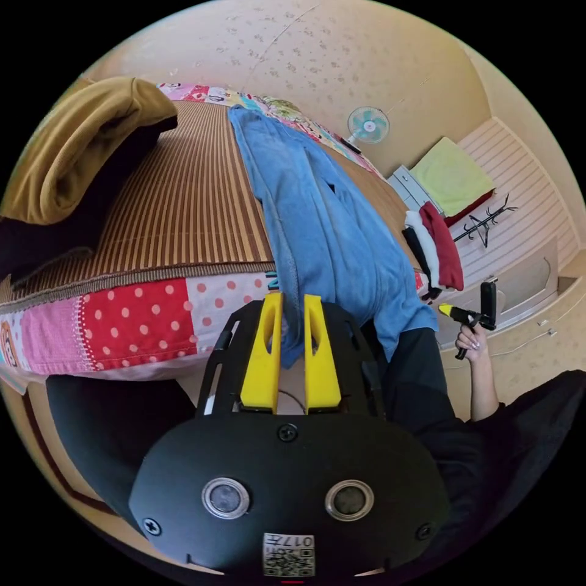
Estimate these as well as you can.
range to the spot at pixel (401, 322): 39.2cm.
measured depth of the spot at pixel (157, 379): 17.5cm.
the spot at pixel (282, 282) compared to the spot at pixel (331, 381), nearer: The spot at pixel (331, 381).
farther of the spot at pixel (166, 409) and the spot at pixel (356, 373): The spot at pixel (166, 409).
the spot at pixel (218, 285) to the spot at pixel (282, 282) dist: 7.3cm.
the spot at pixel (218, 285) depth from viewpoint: 17.0cm.
